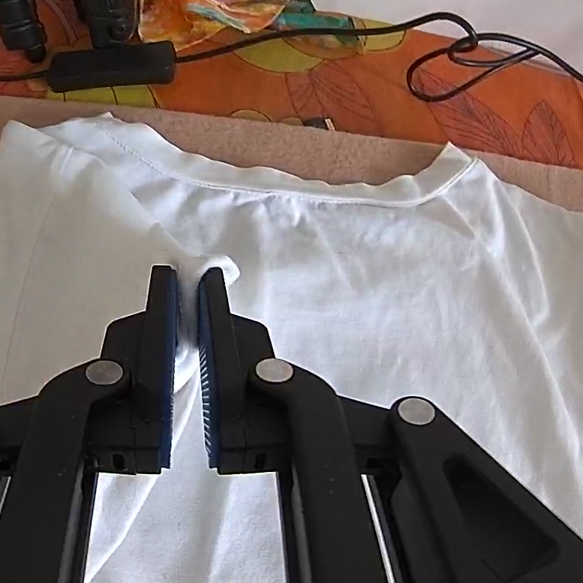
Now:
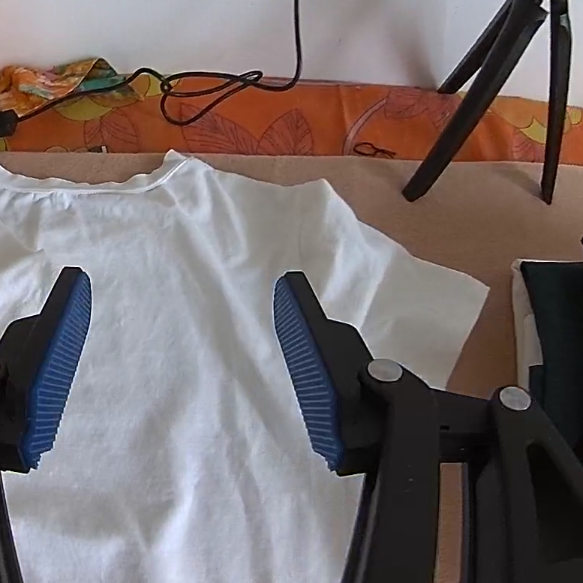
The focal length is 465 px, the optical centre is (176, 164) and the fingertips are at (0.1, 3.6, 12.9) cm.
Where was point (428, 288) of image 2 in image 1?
out of view
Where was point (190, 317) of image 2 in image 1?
[498, 408]
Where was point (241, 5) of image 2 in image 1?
out of view
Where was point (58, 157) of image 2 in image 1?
[256, 128]
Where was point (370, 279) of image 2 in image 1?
out of view
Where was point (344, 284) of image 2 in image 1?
out of view
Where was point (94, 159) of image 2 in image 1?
[320, 139]
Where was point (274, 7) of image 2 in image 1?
out of view
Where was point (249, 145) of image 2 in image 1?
[512, 142]
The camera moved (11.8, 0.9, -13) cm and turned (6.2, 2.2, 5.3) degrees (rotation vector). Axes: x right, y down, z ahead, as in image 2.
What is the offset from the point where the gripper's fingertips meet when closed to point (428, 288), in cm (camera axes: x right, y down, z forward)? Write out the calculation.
Match in image 1: out of view, so can't triangulate
Estimated depth ≈ 24.1 cm
Right of the camera ≈ 15.1 cm
Down from the camera ≈ 7.4 cm
Offset = (right, down, depth) - fingertips = (15.1, 7.4, 24.1) - (0.1, 3.6, 12.9) = (15.0, 3.8, 11.2) cm
Would closing now pinch that exact spot? no
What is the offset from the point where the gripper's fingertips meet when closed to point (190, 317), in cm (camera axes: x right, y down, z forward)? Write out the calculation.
Match in image 1: (498, 408)
Lens distortion: too large to triangulate
Estimated depth ≈ 24.7 cm
Right of the camera ≈ 0.8 cm
Down from the camera ≈ 8.5 cm
Offset = (right, down, depth) - fingertips = (0.8, 8.5, 24.7) - (0.1, 3.6, 12.9) = (0.7, 4.9, 11.8) cm
Would closing now pinch that exact spot? no
